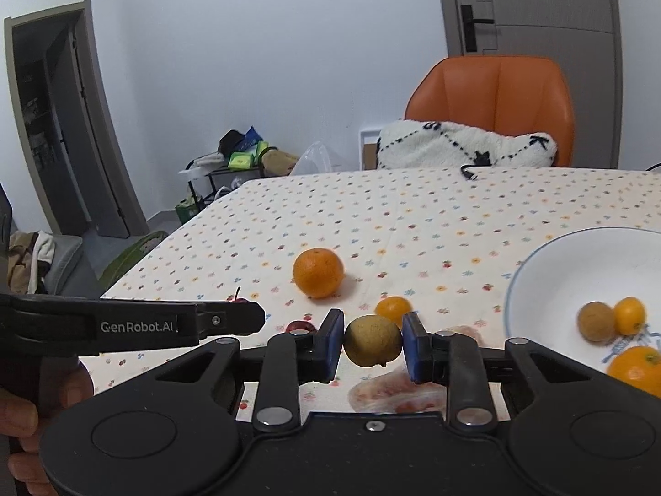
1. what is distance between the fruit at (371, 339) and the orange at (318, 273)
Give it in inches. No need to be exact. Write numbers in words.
six inches
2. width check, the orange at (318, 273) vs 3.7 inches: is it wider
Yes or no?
no
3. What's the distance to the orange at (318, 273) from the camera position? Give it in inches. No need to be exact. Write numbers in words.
ten inches
